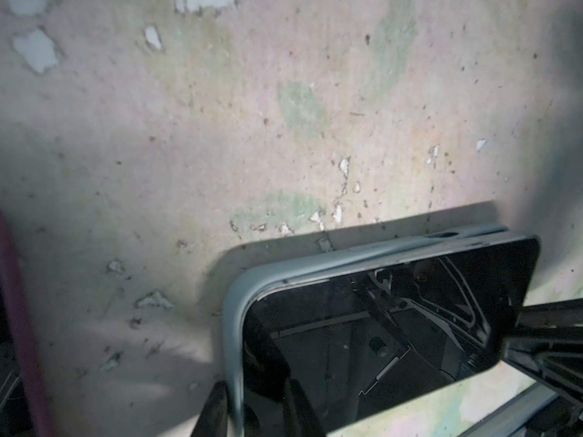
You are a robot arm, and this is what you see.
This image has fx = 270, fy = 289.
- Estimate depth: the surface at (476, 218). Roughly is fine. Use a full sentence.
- From where the picture was taken, the surface at (476, 218) is about 15 centimetres away.
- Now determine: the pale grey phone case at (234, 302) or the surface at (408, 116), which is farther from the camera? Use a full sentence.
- Of the pale grey phone case at (234, 302) and the surface at (408, 116), the camera is farther from the surface at (408, 116).
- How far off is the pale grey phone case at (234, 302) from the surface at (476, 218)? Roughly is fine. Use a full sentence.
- Measured in 3D, the distance from the surface at (476, 218) to the pale grey phone case at (234, 302) is 13 centimetres.
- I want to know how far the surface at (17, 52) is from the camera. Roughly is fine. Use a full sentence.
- Relative to the camera, the surface at (17, 52) sits at a depth of 5 centimetres.
